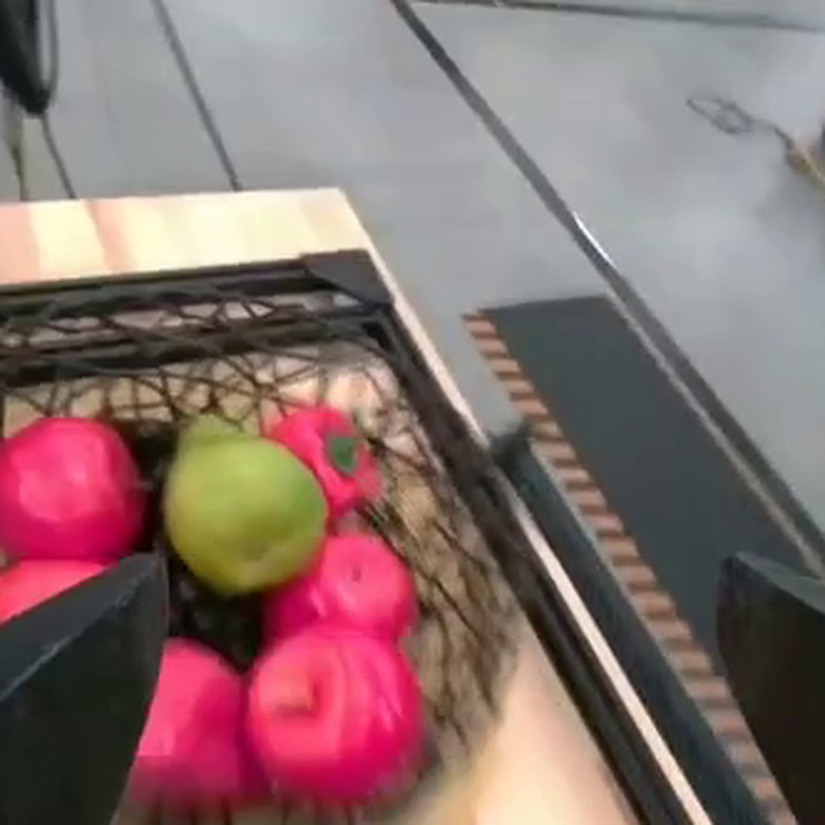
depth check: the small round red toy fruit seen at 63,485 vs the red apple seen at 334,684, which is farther the small round red toy fruit
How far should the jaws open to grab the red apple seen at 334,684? 7.3 cm
